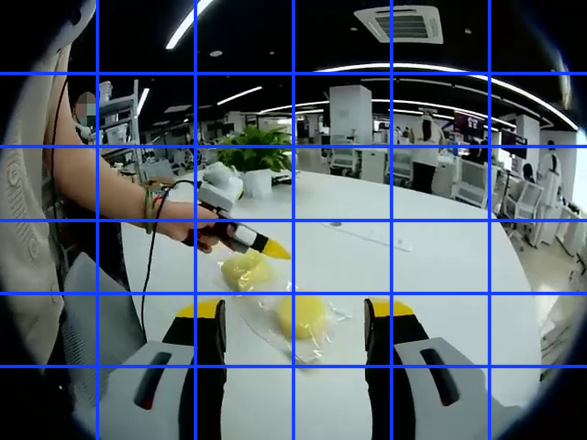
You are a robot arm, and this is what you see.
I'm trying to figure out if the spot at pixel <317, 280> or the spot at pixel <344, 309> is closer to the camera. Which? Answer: The nearer one is the spot at pixel <344, 309>.
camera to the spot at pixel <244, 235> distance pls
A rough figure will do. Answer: Somewhere near 30 cm.
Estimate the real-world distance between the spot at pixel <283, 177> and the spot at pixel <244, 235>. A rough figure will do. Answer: 84 cm or so.
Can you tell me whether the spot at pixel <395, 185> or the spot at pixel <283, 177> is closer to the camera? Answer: It's the spot at pixel <283, 177>.
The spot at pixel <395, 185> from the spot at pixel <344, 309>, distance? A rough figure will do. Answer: It's about 309 cm.
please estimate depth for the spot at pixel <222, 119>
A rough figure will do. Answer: Looks like 552 cm.
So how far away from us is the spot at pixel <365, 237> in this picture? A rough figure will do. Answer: Roughly 53 cm from the viewpoint.
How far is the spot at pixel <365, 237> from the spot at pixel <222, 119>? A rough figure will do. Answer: 652 cm or so.
